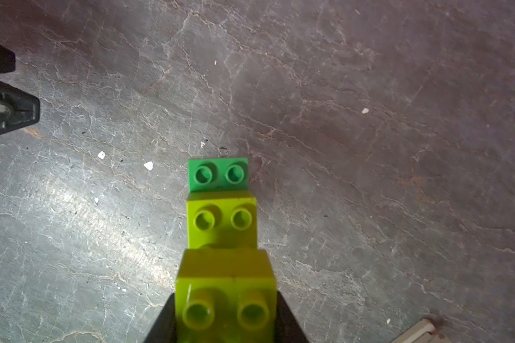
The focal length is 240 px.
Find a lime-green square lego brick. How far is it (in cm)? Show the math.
Pixel: (221, 213)
Edge pixels: (187, 219), (256, 219)
Span in pixels = 256 − 187 = 69 px
Physical span ≈ 3.1 cm
Distance from the camera = focal length × physical span ÷ span in pixels = 240 × 3.1 ÷ 69 = 10.8 cm
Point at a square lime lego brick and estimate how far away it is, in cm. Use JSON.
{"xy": [226, 281], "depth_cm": 8.2}
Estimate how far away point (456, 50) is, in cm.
27.3
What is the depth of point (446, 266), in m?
0.293
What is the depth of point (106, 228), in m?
0.257
